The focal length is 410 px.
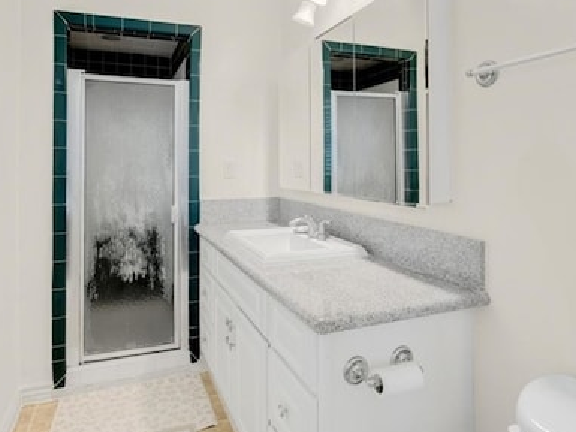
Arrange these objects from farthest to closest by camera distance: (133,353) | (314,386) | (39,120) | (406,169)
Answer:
1. (133,353)
2. (39,120)
3. (406,169)
4. (314,386)

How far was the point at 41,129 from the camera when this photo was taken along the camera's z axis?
7.09ft

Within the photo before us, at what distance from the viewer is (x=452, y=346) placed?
1.34 metres

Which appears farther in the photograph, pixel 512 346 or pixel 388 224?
pixel 388 224

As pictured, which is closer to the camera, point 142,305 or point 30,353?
point 30,353

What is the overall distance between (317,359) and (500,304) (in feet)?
1.87

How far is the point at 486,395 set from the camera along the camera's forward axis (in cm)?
135

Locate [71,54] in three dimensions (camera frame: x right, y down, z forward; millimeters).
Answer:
(-1753, -1306, 3141)

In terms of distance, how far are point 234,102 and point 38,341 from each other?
1763 millimetres

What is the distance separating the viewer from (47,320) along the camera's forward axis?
229cm

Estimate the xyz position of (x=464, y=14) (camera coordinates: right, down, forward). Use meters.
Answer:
(0.56, -0.65, 1.30)

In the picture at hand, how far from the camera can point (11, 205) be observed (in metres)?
2.00

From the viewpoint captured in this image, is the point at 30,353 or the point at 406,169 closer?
the point at 406,169

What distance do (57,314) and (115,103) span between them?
126cm

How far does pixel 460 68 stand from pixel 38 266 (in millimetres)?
2260

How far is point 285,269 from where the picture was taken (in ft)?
5.16

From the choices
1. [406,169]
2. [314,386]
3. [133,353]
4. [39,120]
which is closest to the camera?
[314,386]

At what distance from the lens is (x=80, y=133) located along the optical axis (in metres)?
2.34

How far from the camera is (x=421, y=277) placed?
4.90 ft

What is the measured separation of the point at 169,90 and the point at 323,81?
1.08 meters

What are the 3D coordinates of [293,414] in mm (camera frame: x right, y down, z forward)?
(13, 583, 1299)

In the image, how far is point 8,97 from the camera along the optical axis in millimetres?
1856

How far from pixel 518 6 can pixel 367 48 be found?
2.17 ft
